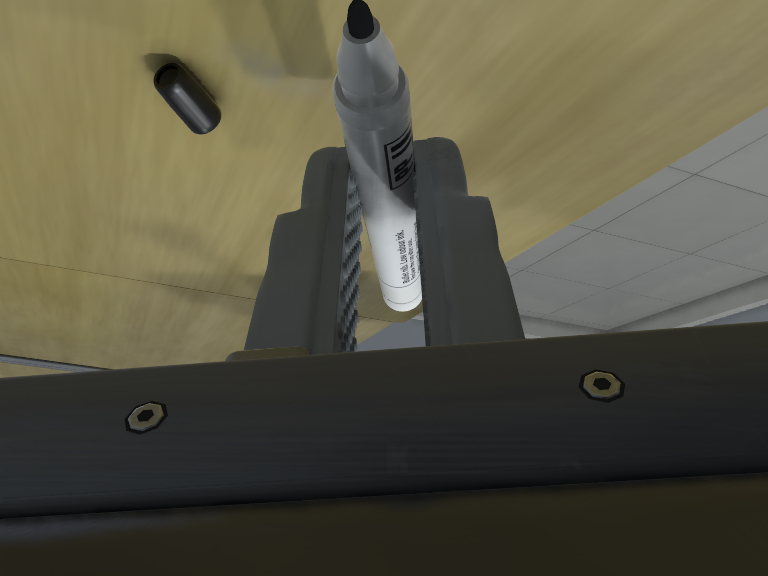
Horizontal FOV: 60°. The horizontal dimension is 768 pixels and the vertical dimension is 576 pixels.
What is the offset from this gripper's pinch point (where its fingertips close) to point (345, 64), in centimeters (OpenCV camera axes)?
(-0.7, -1.2, -4.9)

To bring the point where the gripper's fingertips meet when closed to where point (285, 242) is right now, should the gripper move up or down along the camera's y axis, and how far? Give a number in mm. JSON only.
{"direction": "down", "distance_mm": 18}

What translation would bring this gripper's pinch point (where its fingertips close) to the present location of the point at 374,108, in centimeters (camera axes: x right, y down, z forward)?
(-0.2, -0.6, -4.1)

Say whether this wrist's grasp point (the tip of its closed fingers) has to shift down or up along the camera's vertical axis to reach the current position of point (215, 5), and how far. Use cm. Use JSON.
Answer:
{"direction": "up", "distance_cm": 6.2}

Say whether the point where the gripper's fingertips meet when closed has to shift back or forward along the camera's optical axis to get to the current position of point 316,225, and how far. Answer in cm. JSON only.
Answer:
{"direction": "back", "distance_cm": 3.5}

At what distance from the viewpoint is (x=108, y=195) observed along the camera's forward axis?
1.108 feet

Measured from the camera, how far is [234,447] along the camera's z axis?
0.07 m

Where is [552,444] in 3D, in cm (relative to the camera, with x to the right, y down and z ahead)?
(1.7, 1.6, 6.6)

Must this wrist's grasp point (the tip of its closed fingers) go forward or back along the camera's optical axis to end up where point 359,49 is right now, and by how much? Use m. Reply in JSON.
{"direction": "back", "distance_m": 0.053}

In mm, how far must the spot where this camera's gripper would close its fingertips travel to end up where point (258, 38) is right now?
93

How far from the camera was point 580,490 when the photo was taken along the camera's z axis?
61mm

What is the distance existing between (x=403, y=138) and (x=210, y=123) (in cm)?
14.0

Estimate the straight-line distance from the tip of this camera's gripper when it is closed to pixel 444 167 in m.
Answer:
0.02

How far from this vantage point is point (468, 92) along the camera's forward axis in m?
0.24

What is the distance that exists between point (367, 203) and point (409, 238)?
0.078 feet

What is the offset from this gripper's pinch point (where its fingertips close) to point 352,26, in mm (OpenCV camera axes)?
(-6, -15, -55)

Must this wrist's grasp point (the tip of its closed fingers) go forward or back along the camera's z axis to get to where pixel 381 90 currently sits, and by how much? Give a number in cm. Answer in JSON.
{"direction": "back", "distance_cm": 4.5}

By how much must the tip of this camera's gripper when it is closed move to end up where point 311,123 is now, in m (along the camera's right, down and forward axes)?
(-0.030, -0.040, 0.106)

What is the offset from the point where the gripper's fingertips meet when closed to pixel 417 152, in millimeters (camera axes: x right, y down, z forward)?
(7, -4, -12)
